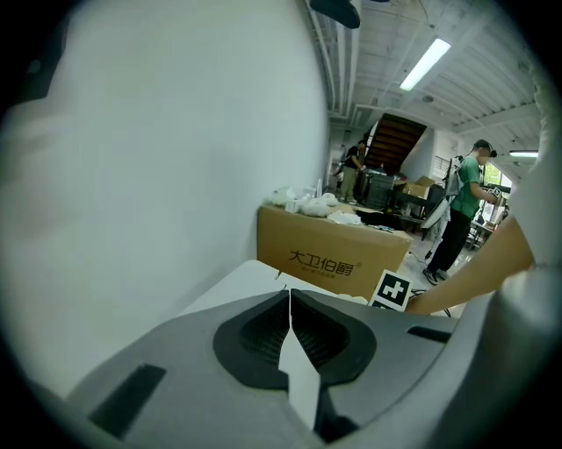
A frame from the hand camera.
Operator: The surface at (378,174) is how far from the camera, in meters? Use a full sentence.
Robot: In camera coordinates, the surface at (378,174) has a depth of 2.543 m.
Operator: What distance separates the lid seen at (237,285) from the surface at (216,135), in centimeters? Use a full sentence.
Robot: The Euclidean distance from the lid seen at (237,285) to the surface at (216,135) measures 48.6 cm.
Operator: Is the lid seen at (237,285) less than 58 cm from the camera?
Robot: yes
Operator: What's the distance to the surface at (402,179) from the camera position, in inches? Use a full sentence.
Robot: Relative to the camera, the surface at (402,179) sits at a depth of 100.6 in.
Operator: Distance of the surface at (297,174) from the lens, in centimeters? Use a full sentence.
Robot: The estimated depth of the surface at (297,174) from the camera is 125.0 cm.
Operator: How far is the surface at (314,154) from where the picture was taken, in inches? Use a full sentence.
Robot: The surface at (314,154) has a depth from the camera of 74.9 in.
